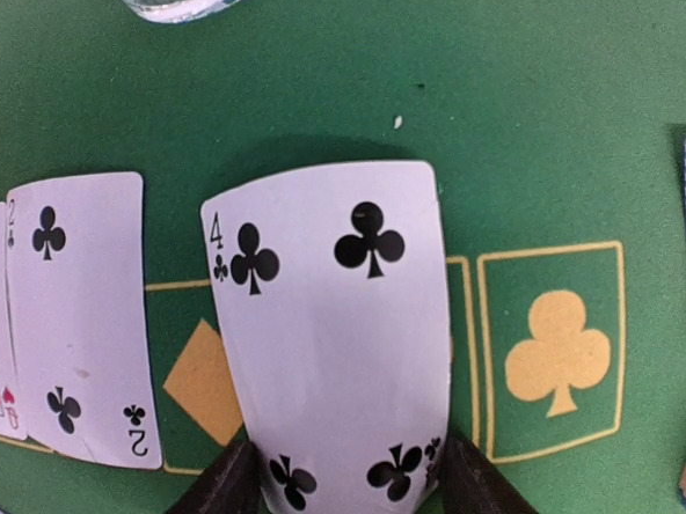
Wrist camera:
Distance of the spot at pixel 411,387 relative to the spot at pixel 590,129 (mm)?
81 mm
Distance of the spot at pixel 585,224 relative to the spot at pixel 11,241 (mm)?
171 mm
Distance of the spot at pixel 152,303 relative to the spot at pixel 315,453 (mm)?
57 mm
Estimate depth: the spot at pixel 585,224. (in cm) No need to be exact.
9 cm
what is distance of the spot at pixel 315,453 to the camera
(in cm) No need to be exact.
8 cm
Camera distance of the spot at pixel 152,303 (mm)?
96 mm
